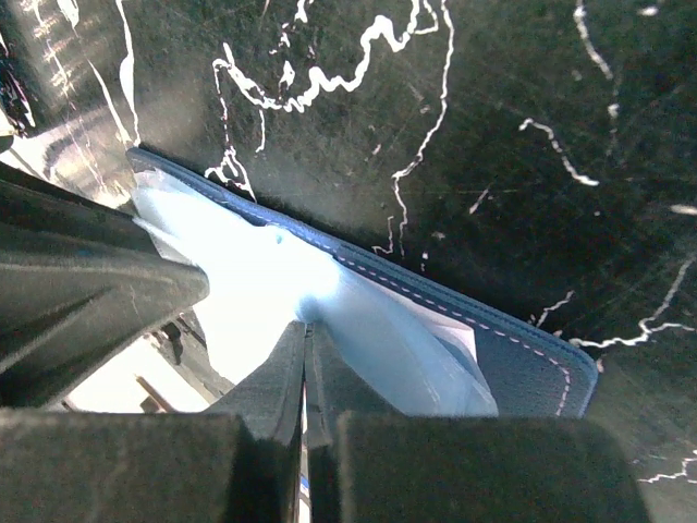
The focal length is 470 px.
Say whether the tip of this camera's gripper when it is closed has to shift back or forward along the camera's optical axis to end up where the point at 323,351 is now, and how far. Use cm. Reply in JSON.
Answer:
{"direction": "back", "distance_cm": 3.7}

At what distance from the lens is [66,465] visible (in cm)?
2.9

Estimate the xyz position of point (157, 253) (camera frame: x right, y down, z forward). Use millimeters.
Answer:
(-68, -3, 162)

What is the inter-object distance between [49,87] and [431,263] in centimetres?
18.0

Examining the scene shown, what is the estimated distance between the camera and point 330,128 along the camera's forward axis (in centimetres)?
9.4

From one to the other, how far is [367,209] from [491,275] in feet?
0.095

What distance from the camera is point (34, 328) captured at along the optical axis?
0.130 m

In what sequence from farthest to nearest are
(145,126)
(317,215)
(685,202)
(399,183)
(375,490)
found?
(145,126) > (317,215) > (399,183) > (685,202) > (375,490)

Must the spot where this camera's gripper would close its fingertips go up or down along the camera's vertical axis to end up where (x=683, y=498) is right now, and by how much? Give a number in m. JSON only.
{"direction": "down", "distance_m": 0.025}

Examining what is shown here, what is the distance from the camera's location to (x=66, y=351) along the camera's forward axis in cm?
14.4

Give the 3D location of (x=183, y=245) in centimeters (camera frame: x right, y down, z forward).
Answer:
(-5.7, -0.5, 15.9)

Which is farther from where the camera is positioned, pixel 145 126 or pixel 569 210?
pixel 145 126

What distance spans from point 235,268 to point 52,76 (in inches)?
4.43

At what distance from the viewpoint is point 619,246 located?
7.1 cm

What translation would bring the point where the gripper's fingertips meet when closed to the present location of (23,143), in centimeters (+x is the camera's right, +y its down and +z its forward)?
(-19.0, -9.5, 13.1)

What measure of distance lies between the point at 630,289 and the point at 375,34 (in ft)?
0.181

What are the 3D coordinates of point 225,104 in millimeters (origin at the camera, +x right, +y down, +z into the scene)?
(-30, -38, 112)

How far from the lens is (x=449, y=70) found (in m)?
0.070

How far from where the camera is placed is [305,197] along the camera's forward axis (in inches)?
4.51

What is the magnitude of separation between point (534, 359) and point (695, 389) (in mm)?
25

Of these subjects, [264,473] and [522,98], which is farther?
[522,98]

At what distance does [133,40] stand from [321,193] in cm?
6.8

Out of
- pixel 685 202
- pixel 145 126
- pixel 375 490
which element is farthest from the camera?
pixel 145 126

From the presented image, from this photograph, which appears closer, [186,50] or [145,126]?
[186,50]

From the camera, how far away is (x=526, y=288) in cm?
8.7

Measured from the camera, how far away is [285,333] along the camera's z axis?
12.5 cm

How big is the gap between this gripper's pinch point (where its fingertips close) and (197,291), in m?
0.043
